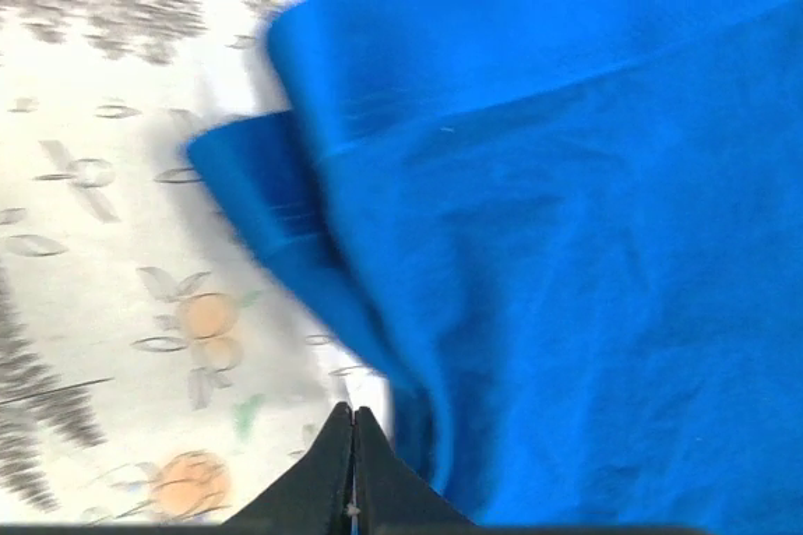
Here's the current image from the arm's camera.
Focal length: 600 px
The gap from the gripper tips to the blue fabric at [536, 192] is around 7.2 cm.
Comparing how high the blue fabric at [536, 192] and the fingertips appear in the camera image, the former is higher.
